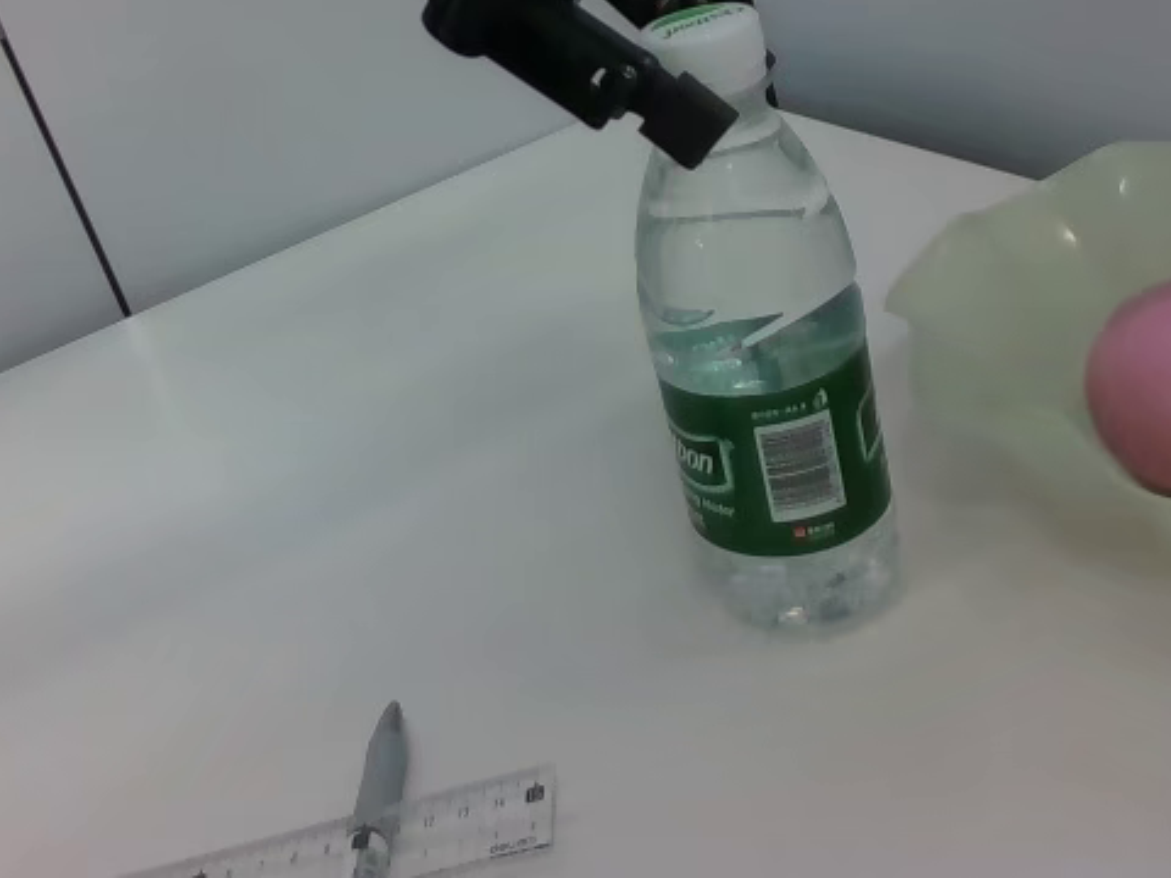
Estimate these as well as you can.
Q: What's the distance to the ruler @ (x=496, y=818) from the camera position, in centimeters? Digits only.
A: 39.8
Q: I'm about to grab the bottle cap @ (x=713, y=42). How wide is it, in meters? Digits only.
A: 0.027
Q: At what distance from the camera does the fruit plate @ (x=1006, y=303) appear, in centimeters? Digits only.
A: 49.7
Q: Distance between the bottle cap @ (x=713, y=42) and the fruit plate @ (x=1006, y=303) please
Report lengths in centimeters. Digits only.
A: 18.6
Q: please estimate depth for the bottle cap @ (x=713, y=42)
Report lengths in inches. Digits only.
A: 14.6
